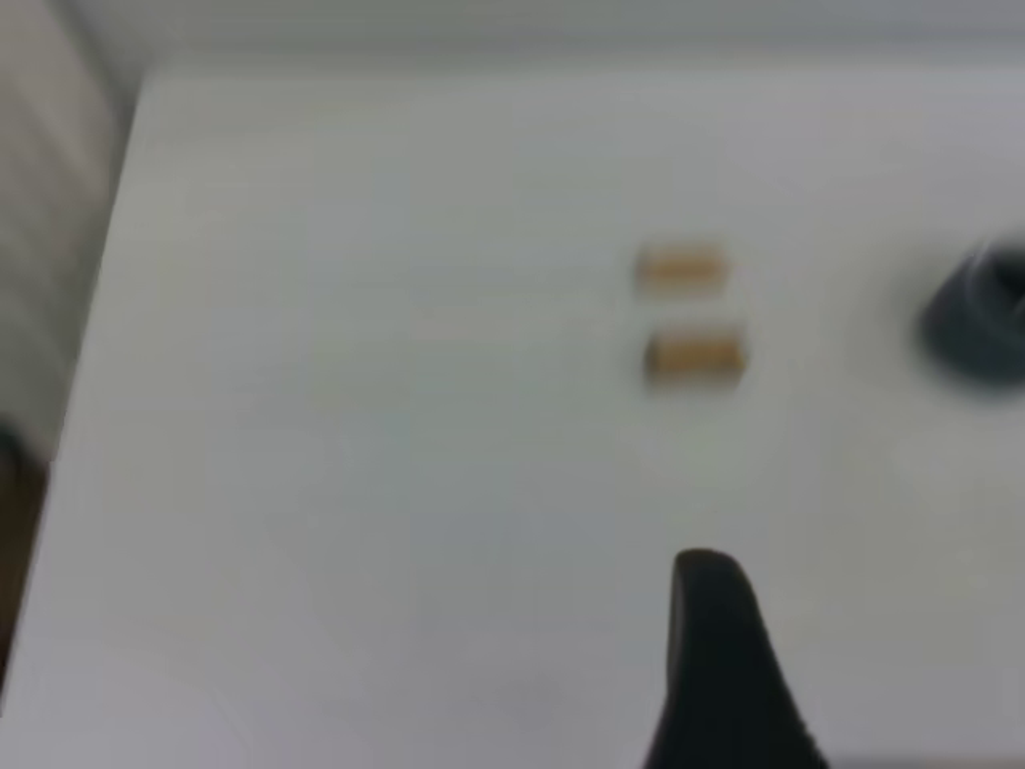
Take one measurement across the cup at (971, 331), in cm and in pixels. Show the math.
Actual span ≈ 8.3 cm
Edge pixels: (971, 255), (971, 378)
Span in the image = 378 - 255 = 123 px
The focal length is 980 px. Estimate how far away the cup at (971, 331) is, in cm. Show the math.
Distance from the camera = focal length × actual span / span in the image = 980 × 8.3 / 123 = 66.1 cm
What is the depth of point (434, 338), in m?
0.68
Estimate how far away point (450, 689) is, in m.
0.56
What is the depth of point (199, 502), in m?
0.62
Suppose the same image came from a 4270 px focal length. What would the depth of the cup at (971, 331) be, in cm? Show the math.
Distance from the camera = focal length × actual span / span in the image = 4270 × 8.3 / 123 = 288.1 cm
